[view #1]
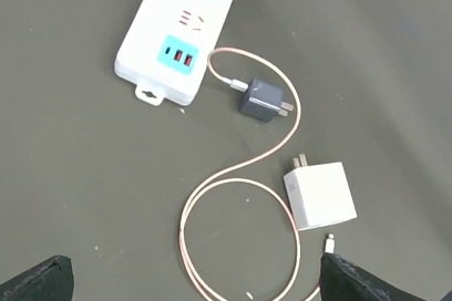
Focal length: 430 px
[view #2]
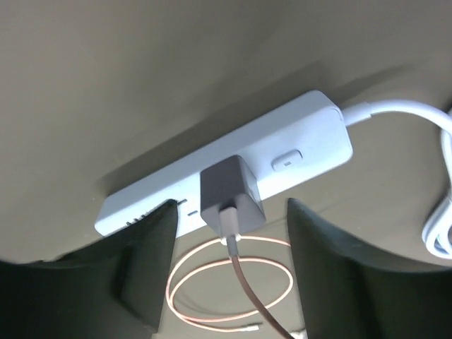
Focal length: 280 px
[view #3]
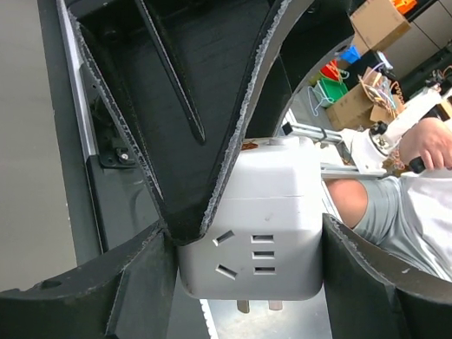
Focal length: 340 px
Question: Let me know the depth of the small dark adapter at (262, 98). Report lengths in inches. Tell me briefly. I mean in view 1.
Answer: 16.3 inches.

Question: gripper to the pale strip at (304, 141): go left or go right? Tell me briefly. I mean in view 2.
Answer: Right, judging by the image.

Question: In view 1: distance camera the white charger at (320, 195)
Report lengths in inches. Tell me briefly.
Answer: Roughly 16.0 inches from the viewpoint.

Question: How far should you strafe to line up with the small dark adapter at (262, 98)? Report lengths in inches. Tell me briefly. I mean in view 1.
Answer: 2.5 inches to the right, more or less.

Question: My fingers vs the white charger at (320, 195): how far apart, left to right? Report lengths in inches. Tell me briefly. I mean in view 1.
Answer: Probably 4.7 inches to the right.

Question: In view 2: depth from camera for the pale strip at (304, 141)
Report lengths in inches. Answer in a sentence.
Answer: The depth is 6.2 inches.

